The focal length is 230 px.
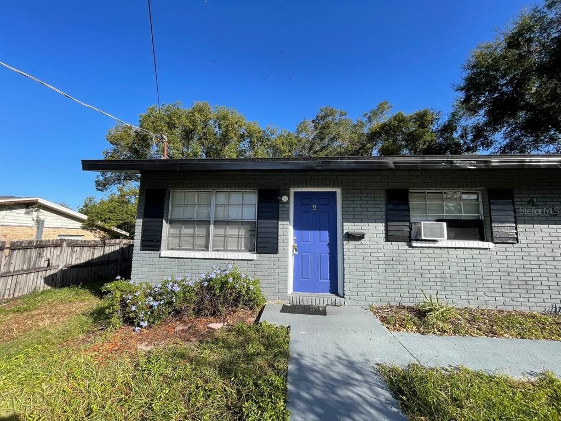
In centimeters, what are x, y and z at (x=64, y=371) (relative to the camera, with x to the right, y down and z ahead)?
(-217, 163, 235)

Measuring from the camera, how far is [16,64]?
4.98m

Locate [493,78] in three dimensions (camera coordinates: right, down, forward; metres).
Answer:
(9.35, -5.79, 10.23)

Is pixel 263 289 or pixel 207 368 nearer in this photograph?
pixel 207 368

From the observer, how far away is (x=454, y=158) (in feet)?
12.9

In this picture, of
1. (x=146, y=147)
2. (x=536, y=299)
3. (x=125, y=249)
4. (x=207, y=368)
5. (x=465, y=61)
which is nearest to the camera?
(x=207, y=368)

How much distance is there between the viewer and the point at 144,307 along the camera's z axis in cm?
352

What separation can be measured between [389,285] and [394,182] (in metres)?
1.97

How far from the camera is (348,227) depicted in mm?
4527

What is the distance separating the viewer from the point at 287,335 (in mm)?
3080

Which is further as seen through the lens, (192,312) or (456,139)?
(456,139)

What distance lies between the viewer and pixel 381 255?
4410 mm

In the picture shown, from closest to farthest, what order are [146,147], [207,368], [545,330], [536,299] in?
[207,368] → [545,330] → [536,299] → [146,147]

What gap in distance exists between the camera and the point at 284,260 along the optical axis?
180 inches

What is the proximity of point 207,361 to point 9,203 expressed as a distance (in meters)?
16.4

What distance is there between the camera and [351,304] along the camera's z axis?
4332 mm

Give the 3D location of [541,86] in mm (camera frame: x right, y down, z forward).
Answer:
(10214, -4834, 9109)

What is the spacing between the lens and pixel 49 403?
6.42ft

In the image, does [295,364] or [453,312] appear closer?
[295,364]

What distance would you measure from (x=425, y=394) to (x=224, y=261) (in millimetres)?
3633

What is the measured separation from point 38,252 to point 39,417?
6176 millimetres

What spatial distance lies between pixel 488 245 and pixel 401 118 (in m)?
11.6

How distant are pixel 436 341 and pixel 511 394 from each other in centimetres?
108
